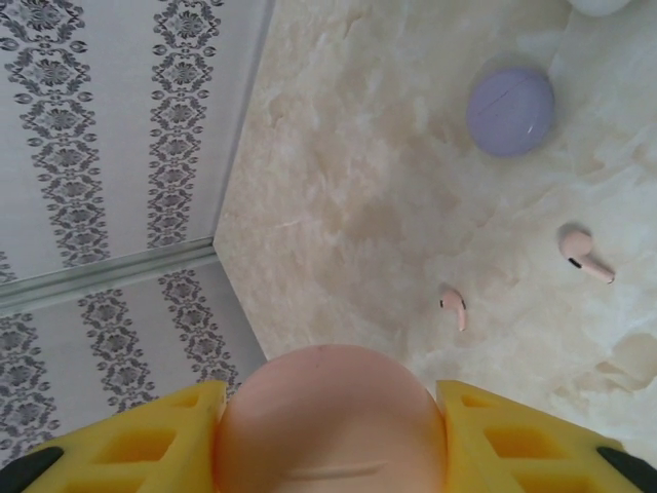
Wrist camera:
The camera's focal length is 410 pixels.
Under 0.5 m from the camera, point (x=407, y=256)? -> Yes.
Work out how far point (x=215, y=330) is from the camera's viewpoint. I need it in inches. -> That's 29.4 in.
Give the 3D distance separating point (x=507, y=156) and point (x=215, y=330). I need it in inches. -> 24.7 in
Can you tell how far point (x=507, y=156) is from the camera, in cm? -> It's about 25.0 cm away.
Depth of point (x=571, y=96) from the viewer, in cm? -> Depth: 21.3 cm.
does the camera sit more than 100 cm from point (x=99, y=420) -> No.
